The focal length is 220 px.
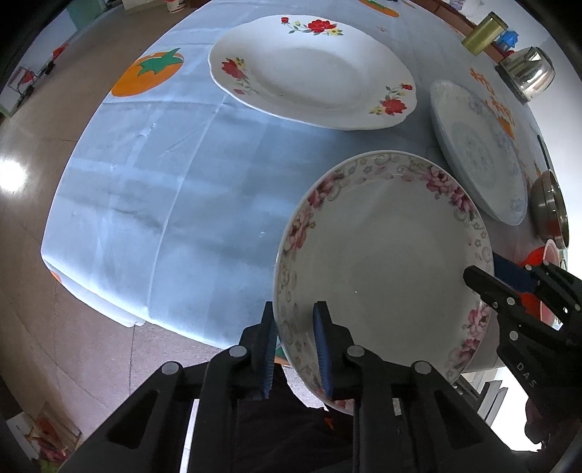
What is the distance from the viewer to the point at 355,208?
0.450ft

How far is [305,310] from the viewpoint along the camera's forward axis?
0.406 ft

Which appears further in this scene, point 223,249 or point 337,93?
point 337,93

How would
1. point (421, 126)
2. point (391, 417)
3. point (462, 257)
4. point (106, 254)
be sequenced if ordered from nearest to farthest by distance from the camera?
1. point (391, 417)
2. point (106, 254)
3. point (462, 257)
4. point (421, 126)

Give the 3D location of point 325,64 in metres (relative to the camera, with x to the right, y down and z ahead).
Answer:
(0.031, -0.182, 0.160)

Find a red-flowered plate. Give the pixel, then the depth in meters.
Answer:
(312,71), 0.157 meters

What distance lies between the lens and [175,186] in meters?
0.133

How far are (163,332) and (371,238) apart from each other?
0.965 m

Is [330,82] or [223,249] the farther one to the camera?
[330,82]

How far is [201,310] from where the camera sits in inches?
5.00

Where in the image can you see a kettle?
(527,71)

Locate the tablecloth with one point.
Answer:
(145, 189)

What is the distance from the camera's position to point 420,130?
0.167m

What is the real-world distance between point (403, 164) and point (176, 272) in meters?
0.164

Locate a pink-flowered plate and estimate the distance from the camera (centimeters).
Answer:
(382, 254), 14.3 centimeters

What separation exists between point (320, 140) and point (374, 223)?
0.072 meters

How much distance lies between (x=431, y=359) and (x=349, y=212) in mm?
129

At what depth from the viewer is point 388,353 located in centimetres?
13.7

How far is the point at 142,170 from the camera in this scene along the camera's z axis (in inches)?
5.15

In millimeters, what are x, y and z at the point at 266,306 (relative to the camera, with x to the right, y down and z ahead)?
(-13, 28, 107)

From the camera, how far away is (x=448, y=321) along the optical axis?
0.461ft

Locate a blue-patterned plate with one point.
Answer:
[477,149]
